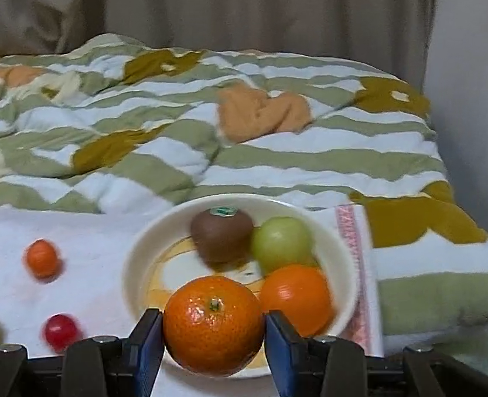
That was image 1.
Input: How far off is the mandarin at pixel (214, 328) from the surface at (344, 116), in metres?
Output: about 0.942 m
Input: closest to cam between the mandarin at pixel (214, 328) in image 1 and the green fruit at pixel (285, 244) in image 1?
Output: the mandarin
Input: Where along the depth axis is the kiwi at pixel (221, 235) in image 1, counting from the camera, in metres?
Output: about 0.385 m
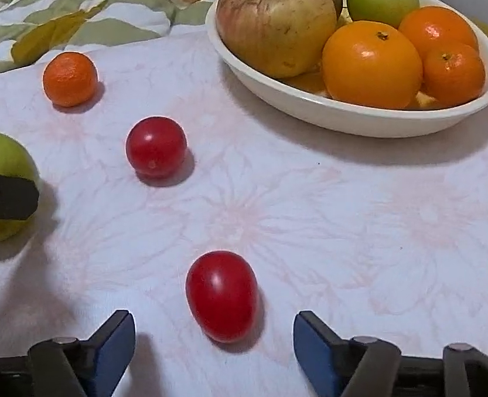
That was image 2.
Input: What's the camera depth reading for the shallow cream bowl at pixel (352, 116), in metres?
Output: about 0.209 m
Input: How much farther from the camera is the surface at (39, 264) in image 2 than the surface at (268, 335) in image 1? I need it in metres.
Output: 0.061 m
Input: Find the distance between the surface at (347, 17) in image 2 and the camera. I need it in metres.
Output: about 0.323 m
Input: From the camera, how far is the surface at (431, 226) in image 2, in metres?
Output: about 0.201 m
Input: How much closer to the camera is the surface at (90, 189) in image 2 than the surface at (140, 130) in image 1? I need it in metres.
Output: 0.739 m
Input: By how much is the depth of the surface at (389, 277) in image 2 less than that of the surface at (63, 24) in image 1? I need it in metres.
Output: 1.107 m
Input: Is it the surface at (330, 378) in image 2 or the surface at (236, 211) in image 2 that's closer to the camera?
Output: the surface at (330, 378) in image 2
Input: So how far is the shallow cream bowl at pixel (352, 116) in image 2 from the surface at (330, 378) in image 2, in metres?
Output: about 0.138 m
